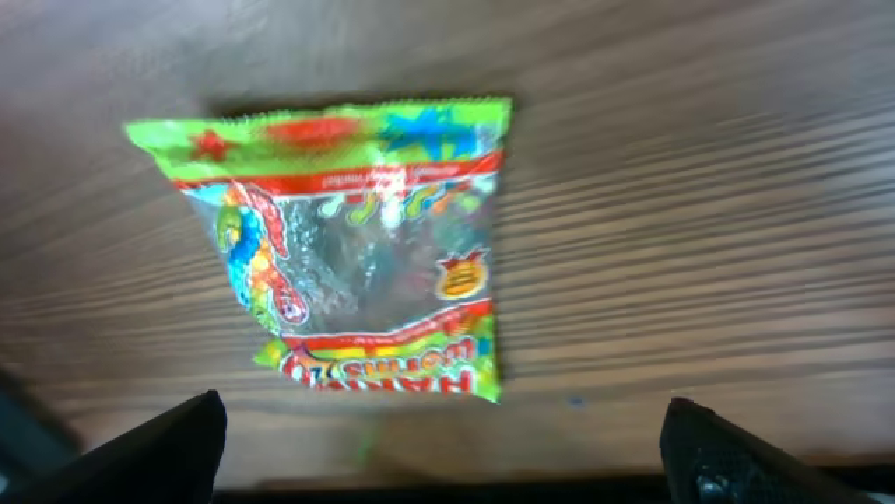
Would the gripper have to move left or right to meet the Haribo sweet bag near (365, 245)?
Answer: left
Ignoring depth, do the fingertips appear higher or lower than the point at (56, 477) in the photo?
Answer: higher
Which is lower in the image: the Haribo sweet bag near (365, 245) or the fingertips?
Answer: the fingertips
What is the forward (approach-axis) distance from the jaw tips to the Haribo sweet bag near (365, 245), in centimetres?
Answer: roughly 10 cm
